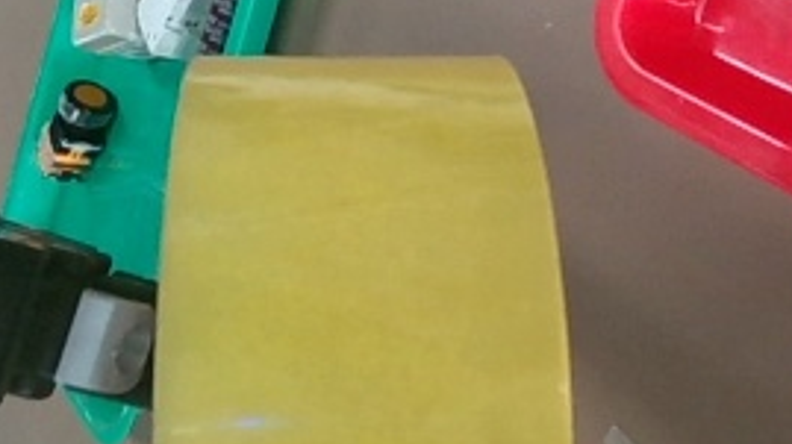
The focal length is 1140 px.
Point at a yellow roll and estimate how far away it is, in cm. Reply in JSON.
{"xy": [366, 380], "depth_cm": 11.5}
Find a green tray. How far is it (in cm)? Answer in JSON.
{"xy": [110, 210], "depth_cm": 75.1}
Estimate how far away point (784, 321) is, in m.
0.368
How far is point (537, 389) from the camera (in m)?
0.120
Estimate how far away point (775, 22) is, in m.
0.385
